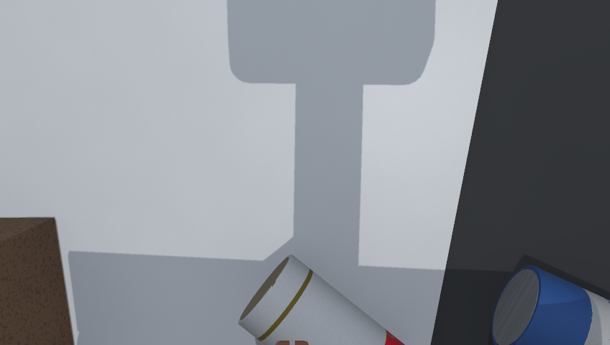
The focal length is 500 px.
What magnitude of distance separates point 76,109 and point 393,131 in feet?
0.336

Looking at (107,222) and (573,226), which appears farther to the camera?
(107,222)

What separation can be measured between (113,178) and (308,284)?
0.245 ft

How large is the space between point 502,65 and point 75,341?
0.172m

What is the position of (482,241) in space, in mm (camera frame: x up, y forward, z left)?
(-21, 156, -55)

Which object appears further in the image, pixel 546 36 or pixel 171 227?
pixel 171 227

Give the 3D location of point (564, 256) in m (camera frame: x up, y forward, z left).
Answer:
(-0.025, 0.153, -0.079)

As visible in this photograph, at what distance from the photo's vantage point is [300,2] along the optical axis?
148 mm

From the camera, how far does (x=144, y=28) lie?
6.13 inches

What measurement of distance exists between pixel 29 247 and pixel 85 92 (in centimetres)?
5.3

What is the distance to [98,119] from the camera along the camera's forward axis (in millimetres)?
164

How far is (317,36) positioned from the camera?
14.9cm

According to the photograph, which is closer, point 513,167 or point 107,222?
point 513,167

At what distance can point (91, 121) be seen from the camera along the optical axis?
16.5cm

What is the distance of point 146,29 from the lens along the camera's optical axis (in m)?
0.156

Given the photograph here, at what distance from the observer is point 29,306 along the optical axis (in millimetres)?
160

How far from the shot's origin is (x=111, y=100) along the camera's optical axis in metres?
0.162

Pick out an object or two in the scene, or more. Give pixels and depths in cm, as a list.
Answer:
- battery (308, 312): 14.2 cm
